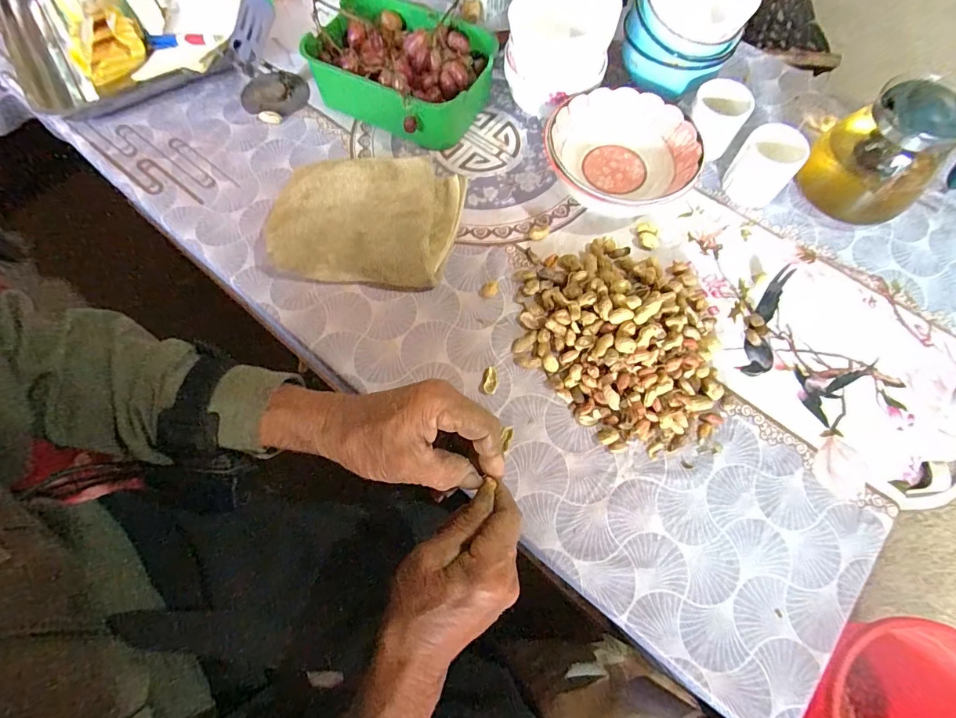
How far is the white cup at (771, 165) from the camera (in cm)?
53.1
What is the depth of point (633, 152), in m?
0.506
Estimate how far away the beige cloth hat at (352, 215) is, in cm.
50.7
